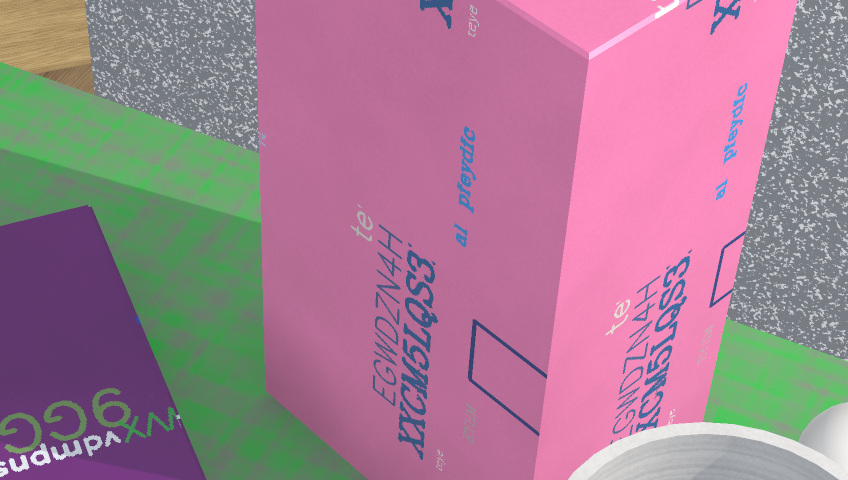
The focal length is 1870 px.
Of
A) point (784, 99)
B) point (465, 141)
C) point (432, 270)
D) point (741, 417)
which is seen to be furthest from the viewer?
point (784, 99)

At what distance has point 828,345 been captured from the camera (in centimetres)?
66.9

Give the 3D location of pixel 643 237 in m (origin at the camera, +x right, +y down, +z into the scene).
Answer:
(0.045, -0.001, 0.386)

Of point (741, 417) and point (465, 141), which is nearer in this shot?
point (465, 141)

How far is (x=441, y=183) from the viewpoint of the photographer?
384 mm

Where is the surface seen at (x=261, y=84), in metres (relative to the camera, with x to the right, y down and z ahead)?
(-0.036, -0.035, 0.419)

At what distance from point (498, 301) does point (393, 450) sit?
3.15 inches

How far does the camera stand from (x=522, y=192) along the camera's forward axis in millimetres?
364

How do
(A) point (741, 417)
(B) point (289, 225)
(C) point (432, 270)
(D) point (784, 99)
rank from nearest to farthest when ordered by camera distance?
(C) point (432, 270), (B) point (289, 225), (A) point (741, 417), (D) point (784, 99)

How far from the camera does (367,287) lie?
427 millimetres

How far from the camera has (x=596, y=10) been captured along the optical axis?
0.34m

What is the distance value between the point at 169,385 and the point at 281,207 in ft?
0.26

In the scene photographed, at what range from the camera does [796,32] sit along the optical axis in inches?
23.21

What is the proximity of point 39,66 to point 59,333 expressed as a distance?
158.3cm

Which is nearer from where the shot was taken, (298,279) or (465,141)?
(465,141)

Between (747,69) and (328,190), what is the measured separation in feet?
0.32

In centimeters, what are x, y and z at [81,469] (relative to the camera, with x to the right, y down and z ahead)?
(-8.1, 5.4, 44.3)

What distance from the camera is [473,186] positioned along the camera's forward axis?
0.38 m

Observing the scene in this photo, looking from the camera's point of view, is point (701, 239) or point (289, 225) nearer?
point (701, 239)

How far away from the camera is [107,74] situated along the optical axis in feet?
2.45

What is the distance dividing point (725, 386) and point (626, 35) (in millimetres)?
188

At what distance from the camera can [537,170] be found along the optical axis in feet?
1.17

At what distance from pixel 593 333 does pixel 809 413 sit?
12.5 cm
